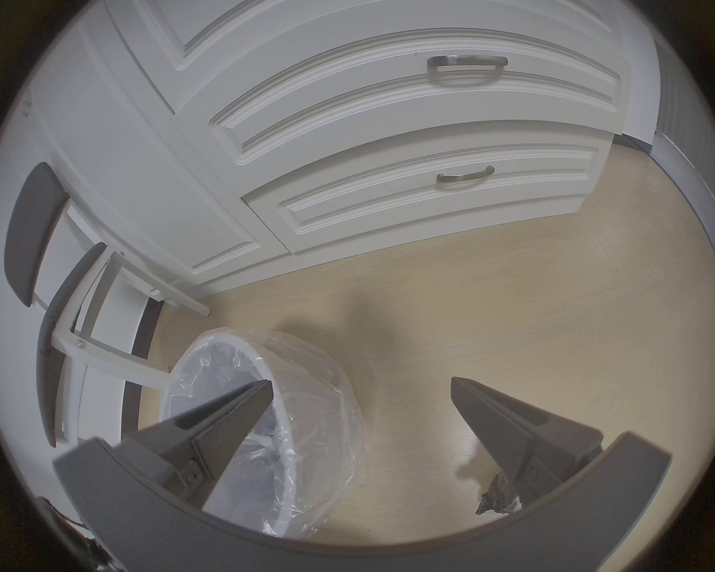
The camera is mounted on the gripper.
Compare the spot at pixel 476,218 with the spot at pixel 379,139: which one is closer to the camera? The spot at pixel 379,139.
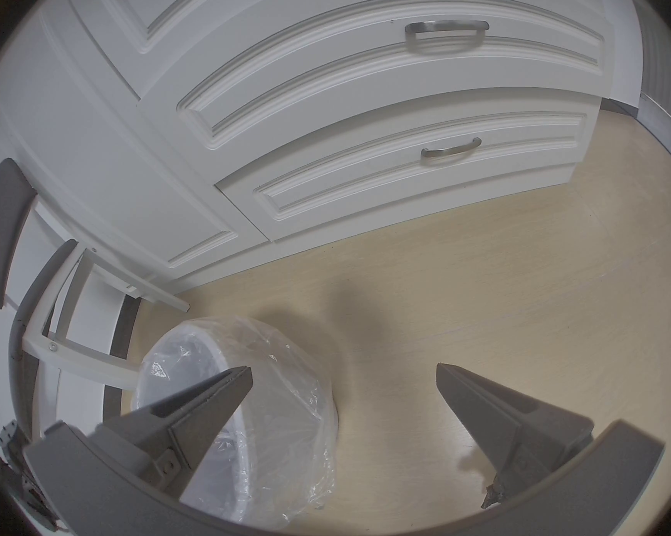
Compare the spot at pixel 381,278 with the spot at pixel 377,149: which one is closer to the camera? The spot at pixel 377,149.
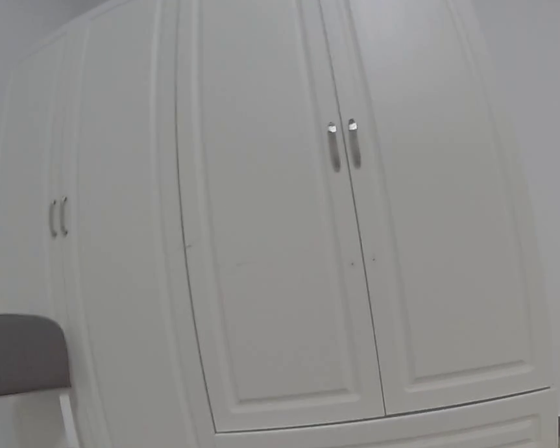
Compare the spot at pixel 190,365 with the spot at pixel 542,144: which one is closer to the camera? The spot at pixel 190,365.
